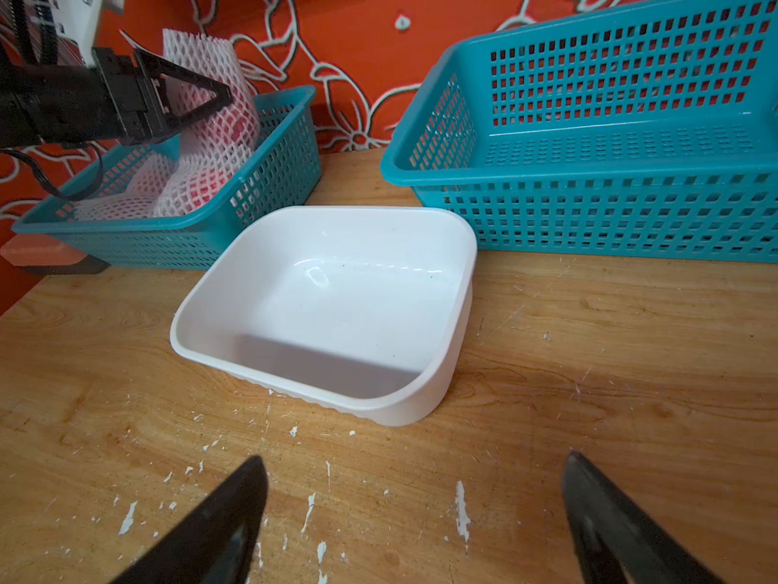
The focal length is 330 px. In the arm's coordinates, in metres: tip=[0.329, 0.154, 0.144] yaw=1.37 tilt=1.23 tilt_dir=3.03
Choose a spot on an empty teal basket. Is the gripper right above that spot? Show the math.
Empty teal basket: at (666, 131)
Where the gripper would land: (474, 542)
Error right in the image ≈ 0.253 m
Error up in the image ≈ 0.335 m
Image right, in the arm's axes = (cos(yaw), sin(yaw)) = (cos(1.37), sin(1.37)) = (0.199, 0.980)
Image up, in the arm's axes = (-sin(yaw), cos(yaw)) = (-0.980, 0.199)
Move = error right × image right + error up × image up = 0.253 × (0.199, 0.980) + 0.335 × (-0.980, 0.199) = (-0.278, 0.315) m
Target = tip + move = (0.329, 0.154) + (-0.278, 0.315) = (0.051, 0.469) m
Distance to move = √((-0.278)² + 0.315²) = 0.420 m
Lined up (within 0.02 m)? 0.420 ≥ 0.02, so no
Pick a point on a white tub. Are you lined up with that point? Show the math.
White tub: at (333, 304)
Where the gripper would land: (474, 542)
Error right in the image ≈ -0.121 m
Error up in the image ≈ 0.186 m
Image right, in the arm's axes = (cos(yaw), sin(yaw)) = (cos(1.37), sin(1.37)) = (0.199, 0.980)
Image up, in the arm's axes = (-sin(yaw), cos(yaw)) = (-0.980, 0.199)
Move = error right × image right + error up × image up = -0.121 × (0.199, 0.980) + 0.186 × (-0.980, 0.199) = (-0.206, -0.082) m
Target = tip + move = (0.329, 0.154) + (-0.206, -0.082) = (0.123, 0.072) m
Distance to move = √((-0.206)² + (-0.082)²) = 0.222 m
Lined up (within 0.02 m)? 0.222 ≥ 0.02, so no
